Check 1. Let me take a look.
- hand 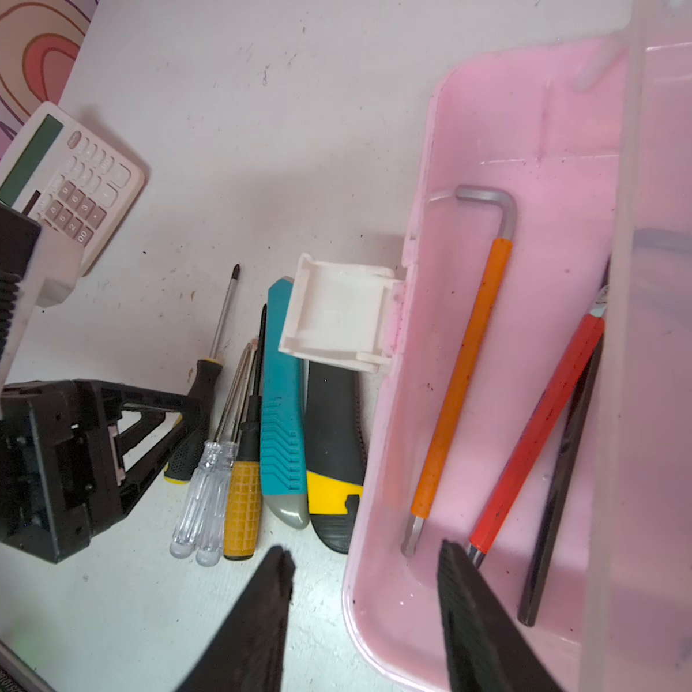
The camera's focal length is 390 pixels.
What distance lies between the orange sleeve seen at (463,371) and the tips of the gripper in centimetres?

15.1

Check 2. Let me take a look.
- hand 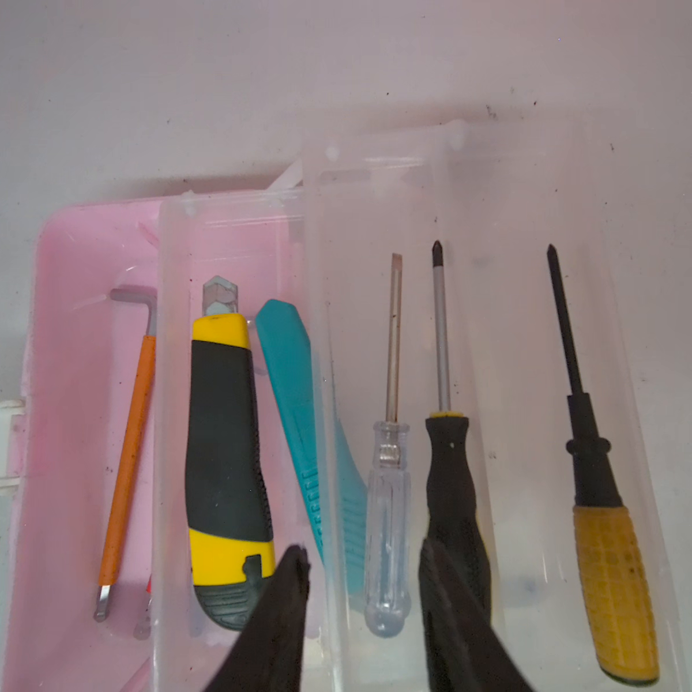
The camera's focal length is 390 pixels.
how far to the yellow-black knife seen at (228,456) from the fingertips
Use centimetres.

11.4

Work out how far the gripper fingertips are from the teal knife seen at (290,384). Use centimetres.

11.6

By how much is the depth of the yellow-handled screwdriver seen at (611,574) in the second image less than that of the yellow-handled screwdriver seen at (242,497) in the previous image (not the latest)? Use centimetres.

10.5

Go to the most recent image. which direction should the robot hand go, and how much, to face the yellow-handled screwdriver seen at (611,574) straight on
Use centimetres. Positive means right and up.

9.6, -4.9

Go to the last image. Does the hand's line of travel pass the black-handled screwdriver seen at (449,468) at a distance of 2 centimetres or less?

no

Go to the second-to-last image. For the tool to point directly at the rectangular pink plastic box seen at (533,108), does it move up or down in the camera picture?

up

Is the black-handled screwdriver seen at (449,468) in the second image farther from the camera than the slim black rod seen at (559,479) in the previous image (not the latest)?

no

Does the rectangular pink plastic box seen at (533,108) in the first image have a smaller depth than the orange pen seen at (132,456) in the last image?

yes

